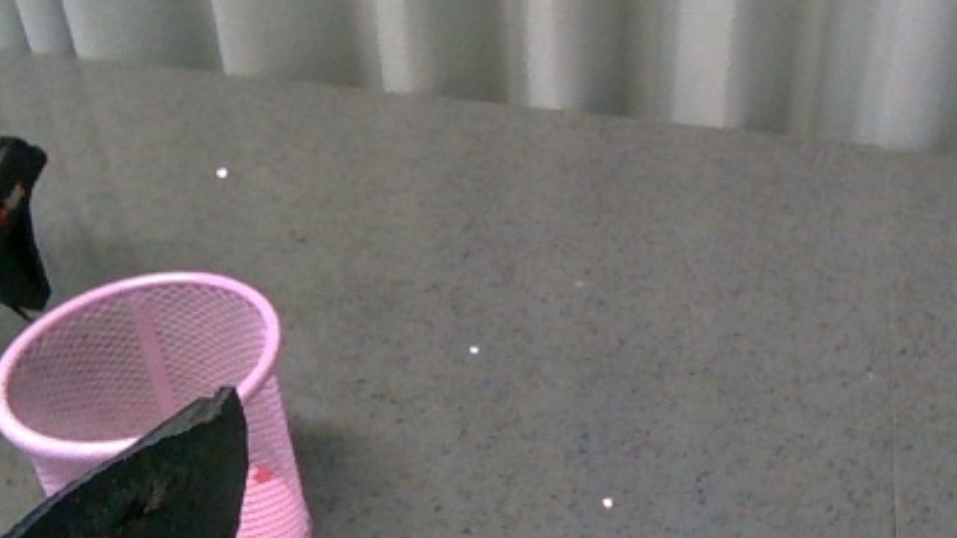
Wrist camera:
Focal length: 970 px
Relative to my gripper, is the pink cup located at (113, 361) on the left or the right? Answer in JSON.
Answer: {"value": "left"}
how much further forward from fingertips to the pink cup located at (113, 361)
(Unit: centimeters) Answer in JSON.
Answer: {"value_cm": 19.9}
